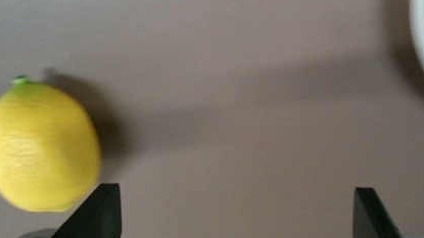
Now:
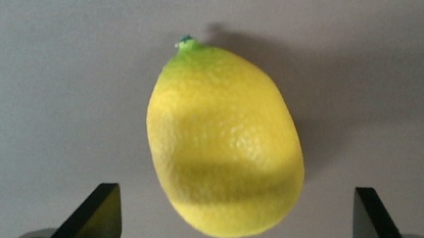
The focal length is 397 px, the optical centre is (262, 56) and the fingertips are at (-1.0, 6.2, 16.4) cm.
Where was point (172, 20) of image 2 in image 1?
[17, 64]
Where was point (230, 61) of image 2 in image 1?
[47, 92]
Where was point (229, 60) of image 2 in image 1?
[47, 92]
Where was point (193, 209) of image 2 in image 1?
[9, 190]
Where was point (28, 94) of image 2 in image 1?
out of view
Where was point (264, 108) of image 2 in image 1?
[62, 122]
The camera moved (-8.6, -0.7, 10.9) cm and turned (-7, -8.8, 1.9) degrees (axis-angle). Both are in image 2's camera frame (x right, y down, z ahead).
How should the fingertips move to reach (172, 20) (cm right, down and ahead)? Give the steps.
Match in image 1: (17, 64)
Lens distortion: small
With the camera's turn undone = (17, 64) rotated by (7, 8.8, -1.9) degrees = (93, 23)
Disparity in x = 93 - 172 = -79 px
Pixels from centre = 93 - 262 = -169 px
Depth = (focal length * move right - pixels from centre * move ahead) / disparity = (397 * (-8.6) - (-169) * 10.9) / (-79) = (-3414.2 - (-1842.1)) / (-79) = -1572.1 / (-79) = 19.9 cm
Right of the camera = (x - centre x) * depth / focal length = (172 - 262) * 19.9 / 397 = -4.5 cm
Down from the camera = (y - centre y) * depth / focal length = (20 - 56) * 19.9 / 397 = -1.8 cm
From the fingertips = (right, down, depth) - fingertips = (-4.5, -1.8, 19.9) - (-1.0, 6.2, 16.4) = (-3.5, -8.0, 3.5) cm
Would the fingertips close on that exact spot? no
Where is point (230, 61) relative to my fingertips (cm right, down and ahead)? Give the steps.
Match in image 1: (47, 92)
Lens distortion: small
With the camera's turn undone = (47, 92) rotated by (7, 8.8, -1.9) degrees = (122, 48)
Disparity in x = 122 - 230 = -108 px
Pixels from centre = 122 - 262 = -140 px
Depth = (focal length * move right - pixels from centre * move ahead) / disparity = (397 * (-8.6) - (-140) * 10.9) / (-108) = (-3414.2 - (-1526)) / (-108) = -1888.2 / (-108) = 17.5 cm
Right of the camera = (x - centre x) * depth / focal length = (230 - 262) * 17.5 / 397 = -1.4 cm
Down from the camera = (y - centre y) * depth / focal length = (61 - 56) * 17.5 / 397 = 0.2 cm
From the fingertips = (right, down, depth) - fingertips = (-1.4, 0.2, 17.5) - (-1.0, 6.2, 16.4) = (-0.4, -6.0, 1.1) cm
Would the fingertips close on that exact spot? no
